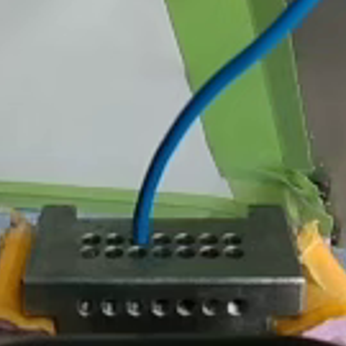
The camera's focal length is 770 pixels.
the depth at the green tape at <216, 11>?
27.8 cm
What distance is there between pixel <295, 68> and the green tape at <216, 11>?
3.7 cm
Tell me how far into the scene pixel <295, 68> sits, measured from the camera.
28.9 cm
I'm wondering how far pixel <201, 308> is from pixel <90, 295>.
1.6 cm
